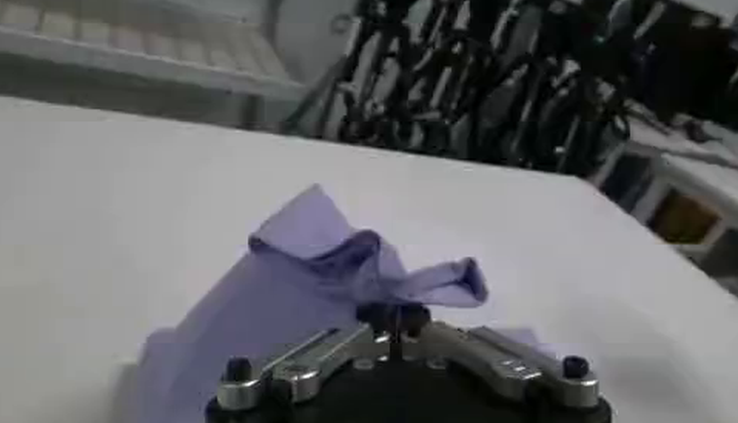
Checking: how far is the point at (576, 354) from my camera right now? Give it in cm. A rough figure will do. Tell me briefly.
The camera is separated from the point at (576, 354) by 51cm.

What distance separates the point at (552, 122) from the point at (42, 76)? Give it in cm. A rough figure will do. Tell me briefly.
The vector from the point at (552, 122) to the point at (42, 76) has a length of 137cm.

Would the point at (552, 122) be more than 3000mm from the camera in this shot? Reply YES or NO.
NO

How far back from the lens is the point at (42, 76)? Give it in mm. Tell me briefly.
The z-distance from the camera to the point at (42, 76) is 1135mm.

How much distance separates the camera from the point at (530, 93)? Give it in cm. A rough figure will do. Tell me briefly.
In this image, the depth of the point at (530, 93) is roughly 150cm.

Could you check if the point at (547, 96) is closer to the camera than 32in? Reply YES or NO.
NO

